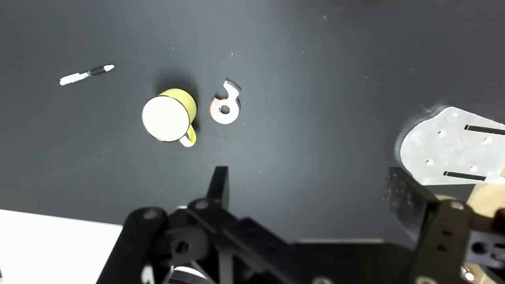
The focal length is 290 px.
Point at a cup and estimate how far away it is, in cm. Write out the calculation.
Pixel: (169, 111)
Endpoints: (168, 141), (169, 89)
Size in pixels = sqrt((169 - 168)^2 + (141 - 89)^2) = 52 px
Actual size: about 10.7 cm
Distance = focal length * actual size / size in pixels = 290 * 10.7 / 52 = 59.7 cm
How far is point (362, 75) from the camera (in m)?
0.59
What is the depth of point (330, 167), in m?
0.68
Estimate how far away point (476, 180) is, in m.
0.67
